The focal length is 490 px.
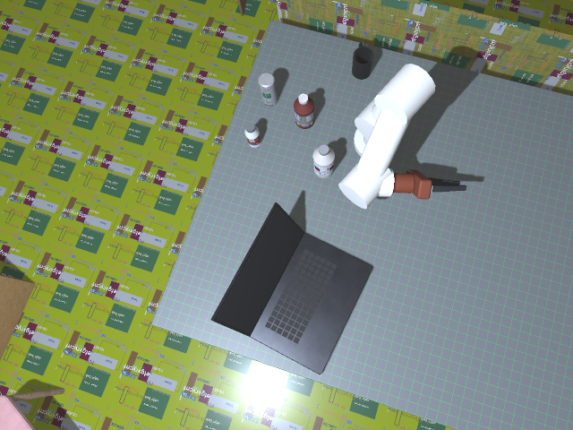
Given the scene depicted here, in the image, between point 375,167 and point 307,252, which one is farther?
point 307,252

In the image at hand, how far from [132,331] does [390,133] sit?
5.770ft

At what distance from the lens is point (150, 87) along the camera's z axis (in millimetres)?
2805

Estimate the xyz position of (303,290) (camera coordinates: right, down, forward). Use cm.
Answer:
(5.3, 23.0, 148.9)

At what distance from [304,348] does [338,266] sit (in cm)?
26.3

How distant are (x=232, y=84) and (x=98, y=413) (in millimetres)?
1821

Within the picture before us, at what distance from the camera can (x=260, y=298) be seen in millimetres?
1445

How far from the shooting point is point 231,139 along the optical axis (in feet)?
5.427

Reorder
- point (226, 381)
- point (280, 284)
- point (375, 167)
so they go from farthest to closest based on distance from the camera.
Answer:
point (226, 381) → point (280, 284) → point (375, 167)

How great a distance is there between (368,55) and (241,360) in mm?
1517

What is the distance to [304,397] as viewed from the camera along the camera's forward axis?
7.545 ft

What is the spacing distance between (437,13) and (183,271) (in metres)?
1.167

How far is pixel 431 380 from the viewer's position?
1.404 metres

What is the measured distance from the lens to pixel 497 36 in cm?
158.9

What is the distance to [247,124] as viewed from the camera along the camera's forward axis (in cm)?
154.3

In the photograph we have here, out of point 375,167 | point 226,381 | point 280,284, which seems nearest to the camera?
point 375,167

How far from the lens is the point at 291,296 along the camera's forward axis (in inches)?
58.51

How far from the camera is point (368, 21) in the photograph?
5.703ft

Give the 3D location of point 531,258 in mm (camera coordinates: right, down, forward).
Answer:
(747, 133, 1473)

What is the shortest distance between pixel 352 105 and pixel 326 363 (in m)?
0.842

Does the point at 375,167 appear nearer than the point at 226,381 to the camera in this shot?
Yes

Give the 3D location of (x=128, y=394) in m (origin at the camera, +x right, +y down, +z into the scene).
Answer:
(-0.753, 0.857, 2.366)
